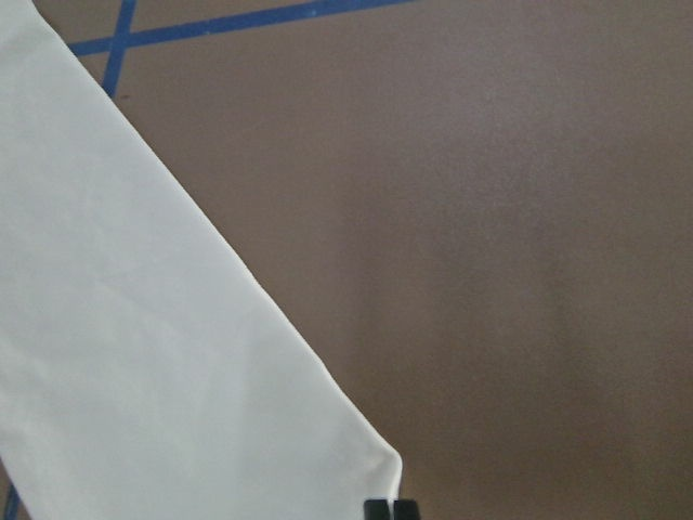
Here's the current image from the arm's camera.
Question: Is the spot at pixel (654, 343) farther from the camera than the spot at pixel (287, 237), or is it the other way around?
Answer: the spot at pixel (287, 237)

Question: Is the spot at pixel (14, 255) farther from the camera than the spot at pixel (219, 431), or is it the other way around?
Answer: the spot at pixel (14, 255)

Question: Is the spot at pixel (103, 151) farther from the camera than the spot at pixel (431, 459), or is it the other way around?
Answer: the spot at pixel (103, 151)

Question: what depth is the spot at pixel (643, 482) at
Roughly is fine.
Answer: 6 inches

